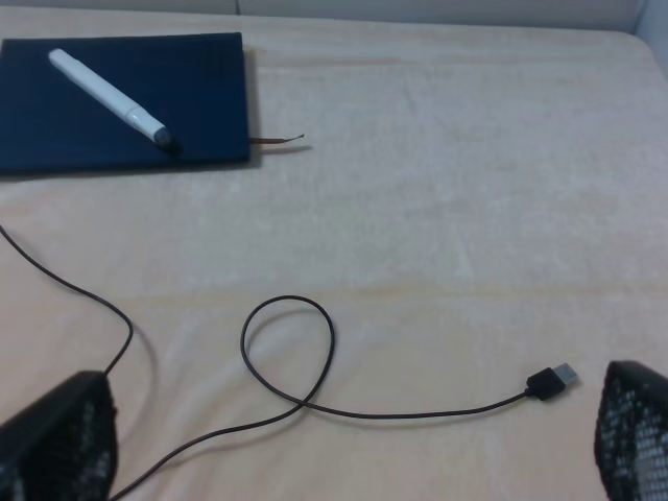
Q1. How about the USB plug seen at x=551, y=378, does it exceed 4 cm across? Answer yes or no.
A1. No.

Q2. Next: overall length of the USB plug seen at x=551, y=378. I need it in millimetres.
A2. 33

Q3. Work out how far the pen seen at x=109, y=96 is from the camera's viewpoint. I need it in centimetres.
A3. 50.9

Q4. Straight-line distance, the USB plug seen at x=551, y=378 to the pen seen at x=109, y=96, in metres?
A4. 0.389

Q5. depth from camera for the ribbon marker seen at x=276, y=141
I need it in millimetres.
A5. 524

